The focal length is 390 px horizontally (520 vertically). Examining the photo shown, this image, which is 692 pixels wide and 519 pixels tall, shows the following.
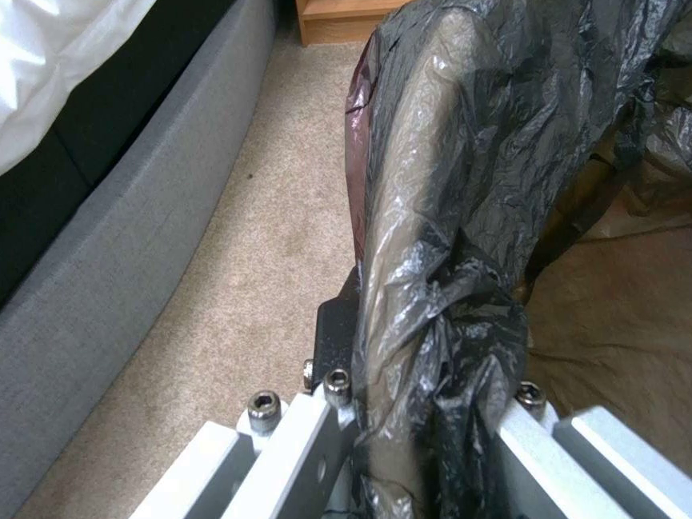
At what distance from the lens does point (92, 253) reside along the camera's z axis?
52.9 centimetres

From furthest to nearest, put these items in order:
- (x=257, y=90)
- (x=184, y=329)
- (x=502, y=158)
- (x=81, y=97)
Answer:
(x=257, y=90)
(x=184, y=329)
(x=81, y=97)
(x=502, y=158)

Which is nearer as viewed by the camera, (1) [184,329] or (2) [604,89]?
(2) [604,89]

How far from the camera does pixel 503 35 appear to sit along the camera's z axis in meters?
0.115

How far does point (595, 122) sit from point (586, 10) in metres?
0.027

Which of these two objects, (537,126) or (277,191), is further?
(277,191)

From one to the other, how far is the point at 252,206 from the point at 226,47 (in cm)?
25.2

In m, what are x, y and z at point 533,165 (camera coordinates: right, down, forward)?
(0.060, -0.023, 0.126)

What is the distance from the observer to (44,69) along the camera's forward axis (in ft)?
1.257

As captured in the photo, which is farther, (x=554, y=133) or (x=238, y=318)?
(x=238, y=318)

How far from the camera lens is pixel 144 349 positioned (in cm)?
64.0

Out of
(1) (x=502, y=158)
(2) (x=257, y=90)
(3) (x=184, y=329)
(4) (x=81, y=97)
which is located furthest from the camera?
(2) (x=257, y=90)

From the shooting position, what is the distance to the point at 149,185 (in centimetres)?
61.1

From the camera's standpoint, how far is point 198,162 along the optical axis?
73.1 centimetres

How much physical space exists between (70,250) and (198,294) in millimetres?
224

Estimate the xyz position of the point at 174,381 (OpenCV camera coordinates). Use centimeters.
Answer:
(-26.9, 14.2, 60.8)

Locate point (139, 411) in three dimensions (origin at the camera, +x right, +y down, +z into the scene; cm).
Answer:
(-31.1, 17.2, 58.5)

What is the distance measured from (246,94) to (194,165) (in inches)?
9.77

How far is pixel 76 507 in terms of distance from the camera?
0.518m

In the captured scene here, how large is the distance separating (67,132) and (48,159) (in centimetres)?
4.0

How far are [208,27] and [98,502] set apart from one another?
64.7 cm

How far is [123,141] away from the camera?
0.591m

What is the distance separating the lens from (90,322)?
54.4 centimetres
